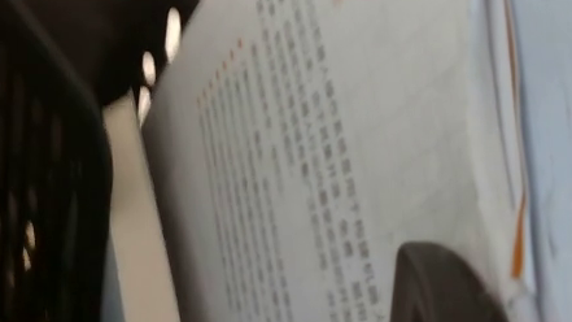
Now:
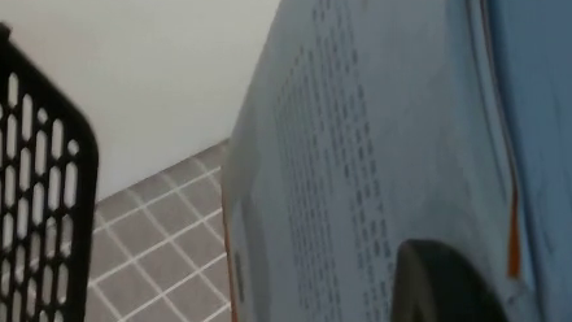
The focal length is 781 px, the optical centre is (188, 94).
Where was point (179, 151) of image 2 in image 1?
hidden
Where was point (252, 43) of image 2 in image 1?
hidden
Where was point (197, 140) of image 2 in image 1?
hidden
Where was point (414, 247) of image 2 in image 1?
on the gripper
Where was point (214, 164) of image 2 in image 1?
hidden
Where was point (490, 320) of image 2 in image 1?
on the gripper
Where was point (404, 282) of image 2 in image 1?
on the gripper
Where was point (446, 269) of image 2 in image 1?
on the gripper
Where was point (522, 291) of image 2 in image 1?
on the gripper
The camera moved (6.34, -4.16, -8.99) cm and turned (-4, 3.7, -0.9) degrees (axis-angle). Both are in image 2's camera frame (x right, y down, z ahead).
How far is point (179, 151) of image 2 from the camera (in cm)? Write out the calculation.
In image 1: hidden, so can't triangulate
Depth by eye ≈ 74.9 cm
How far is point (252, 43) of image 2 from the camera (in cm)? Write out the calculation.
In image 1: hidden, so can't triangulate
Depth by eye ≈ 70.2 cm
